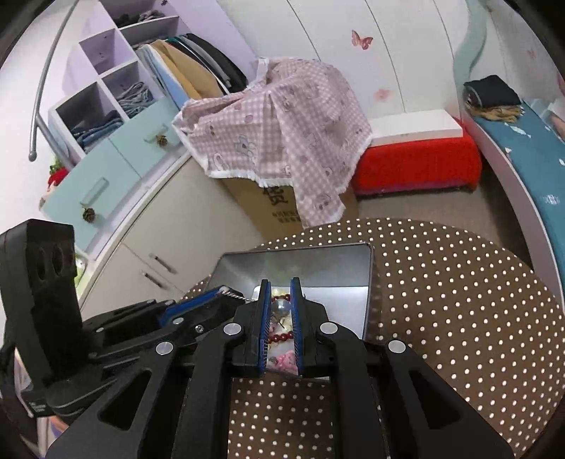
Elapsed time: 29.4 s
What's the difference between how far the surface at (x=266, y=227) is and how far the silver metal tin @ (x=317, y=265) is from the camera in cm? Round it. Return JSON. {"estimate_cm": 94}
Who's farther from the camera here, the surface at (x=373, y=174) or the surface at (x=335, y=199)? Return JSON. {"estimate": "surface at (x=373, y=174)"}
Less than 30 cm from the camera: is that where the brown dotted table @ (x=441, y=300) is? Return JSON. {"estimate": true}
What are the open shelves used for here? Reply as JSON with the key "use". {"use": "storing clothes"}
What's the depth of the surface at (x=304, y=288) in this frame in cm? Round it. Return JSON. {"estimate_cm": 22}
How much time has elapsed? 29.4 seconds
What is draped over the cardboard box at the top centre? It is a pink and white checked cloth with a pale edging.
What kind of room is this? It looks like a bedroom, with a bed on the right and shelves of folded clothes on the left.
